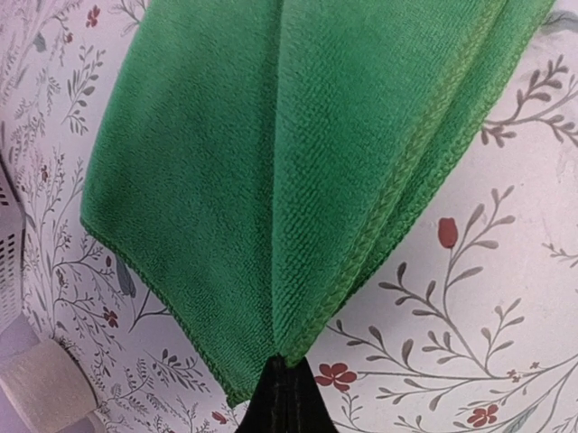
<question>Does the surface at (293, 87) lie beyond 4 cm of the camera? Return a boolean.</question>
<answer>True</answer>
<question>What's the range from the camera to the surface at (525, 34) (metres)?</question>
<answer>0.069 m.</answer>
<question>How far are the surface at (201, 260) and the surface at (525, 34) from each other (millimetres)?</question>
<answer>153 mm.</answer>
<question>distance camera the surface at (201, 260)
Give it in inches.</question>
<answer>5.1 in.</answer>
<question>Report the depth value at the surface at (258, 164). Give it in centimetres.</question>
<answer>11.2 cm.</answer>
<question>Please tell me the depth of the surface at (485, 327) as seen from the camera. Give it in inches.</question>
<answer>3.8 in.</answer>
